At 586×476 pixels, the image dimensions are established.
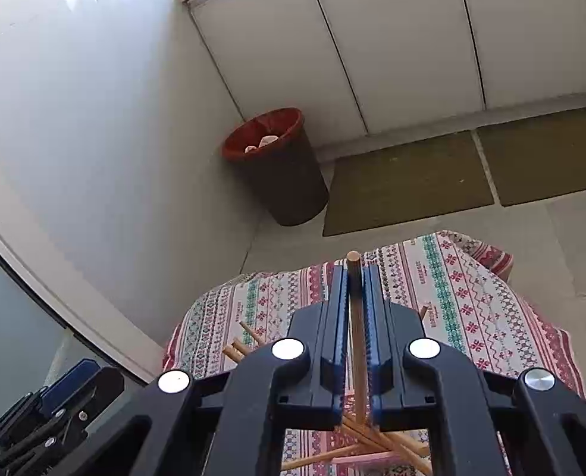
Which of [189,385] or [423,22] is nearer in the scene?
[189,385]

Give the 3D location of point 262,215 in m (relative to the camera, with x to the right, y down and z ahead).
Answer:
(-0.106, -0.078, 1.277)

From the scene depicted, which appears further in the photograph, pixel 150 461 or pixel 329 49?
pixel 329 49

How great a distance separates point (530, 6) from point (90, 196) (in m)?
1.21

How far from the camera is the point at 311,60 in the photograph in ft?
3.37

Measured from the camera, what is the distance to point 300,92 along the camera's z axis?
112.0 cm

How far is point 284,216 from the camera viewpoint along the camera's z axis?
3.828 feet

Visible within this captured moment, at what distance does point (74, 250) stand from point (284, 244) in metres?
0.65

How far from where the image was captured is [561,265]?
2.145ft

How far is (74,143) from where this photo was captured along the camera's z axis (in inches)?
24.80

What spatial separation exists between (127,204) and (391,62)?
830mm

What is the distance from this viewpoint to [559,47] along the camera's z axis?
77.1 centimetres

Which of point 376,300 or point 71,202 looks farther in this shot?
point 71,202

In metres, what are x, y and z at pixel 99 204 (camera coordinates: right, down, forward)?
(-0.406, -0.054, 0.686)

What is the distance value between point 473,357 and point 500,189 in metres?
0.66

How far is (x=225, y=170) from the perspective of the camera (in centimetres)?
112.3

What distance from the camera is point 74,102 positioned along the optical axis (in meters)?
0.62

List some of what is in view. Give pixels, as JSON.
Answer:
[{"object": "single chopstick", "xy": [355, 331]}]
